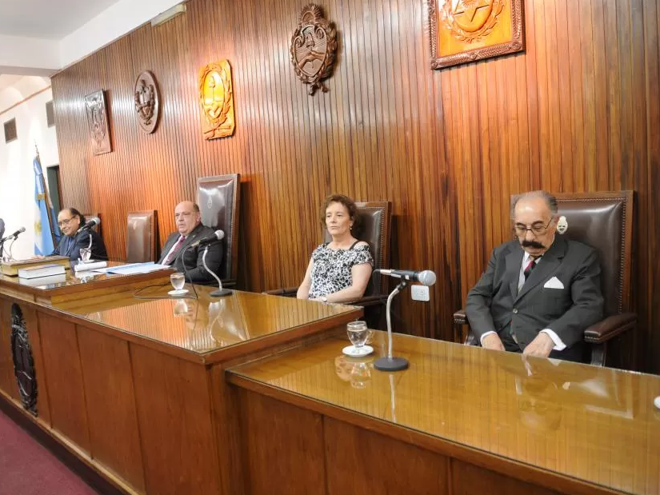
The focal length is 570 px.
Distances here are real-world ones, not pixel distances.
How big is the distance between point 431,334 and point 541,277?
108 centimetres

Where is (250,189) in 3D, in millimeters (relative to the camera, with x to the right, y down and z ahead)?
(-585, -426, 4153)

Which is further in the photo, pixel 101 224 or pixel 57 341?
pixel 101 224

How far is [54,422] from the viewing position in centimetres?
265

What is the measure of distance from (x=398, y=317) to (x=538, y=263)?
1172 millimetres

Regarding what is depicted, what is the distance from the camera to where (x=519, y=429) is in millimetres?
1117

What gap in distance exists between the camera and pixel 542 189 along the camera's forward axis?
8.64ft

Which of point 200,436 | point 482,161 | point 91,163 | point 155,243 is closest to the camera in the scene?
point 200,436

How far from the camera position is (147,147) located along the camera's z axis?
17.0ft

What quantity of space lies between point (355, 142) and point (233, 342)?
1983 millimetres

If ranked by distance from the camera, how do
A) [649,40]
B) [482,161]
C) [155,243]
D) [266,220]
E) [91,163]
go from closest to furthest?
[649,40]
[482,161]
[266,220]
[155,243]
[91,163]

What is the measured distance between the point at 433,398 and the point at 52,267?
2512 mm

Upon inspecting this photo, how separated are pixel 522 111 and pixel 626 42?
1.60 ft

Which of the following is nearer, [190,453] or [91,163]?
[190,453]

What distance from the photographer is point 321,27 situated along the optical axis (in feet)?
11.2

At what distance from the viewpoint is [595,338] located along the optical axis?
1960 millimetres

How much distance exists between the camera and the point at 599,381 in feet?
4.43

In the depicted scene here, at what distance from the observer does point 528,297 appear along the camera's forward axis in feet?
7.29

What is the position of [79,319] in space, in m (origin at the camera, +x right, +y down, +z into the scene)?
(-0.98, 0.28, 2.21)

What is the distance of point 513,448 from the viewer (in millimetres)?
1045

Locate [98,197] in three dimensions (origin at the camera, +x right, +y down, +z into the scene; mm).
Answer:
(-2540, -543, 6174)

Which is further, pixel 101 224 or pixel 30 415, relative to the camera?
pixel 101 224

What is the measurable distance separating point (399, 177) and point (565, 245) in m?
1.15
